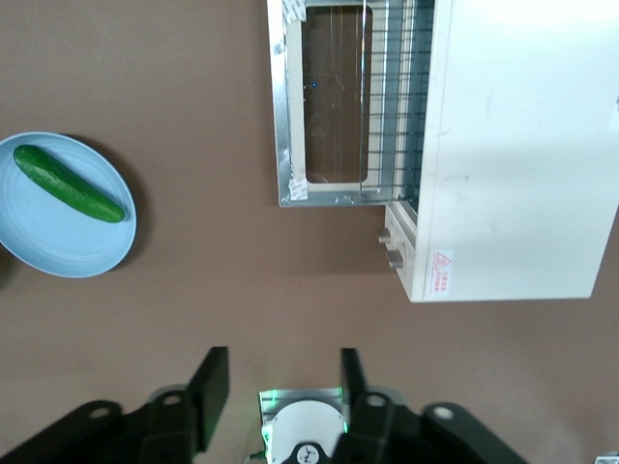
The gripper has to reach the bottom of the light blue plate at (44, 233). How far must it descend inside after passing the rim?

0.6 inches

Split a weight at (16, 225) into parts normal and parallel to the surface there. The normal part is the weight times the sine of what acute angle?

70 deg

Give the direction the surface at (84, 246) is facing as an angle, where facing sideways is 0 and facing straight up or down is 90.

89 deg

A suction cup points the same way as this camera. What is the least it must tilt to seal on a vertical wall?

68 deg

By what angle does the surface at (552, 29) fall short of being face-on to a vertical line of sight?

1 deg

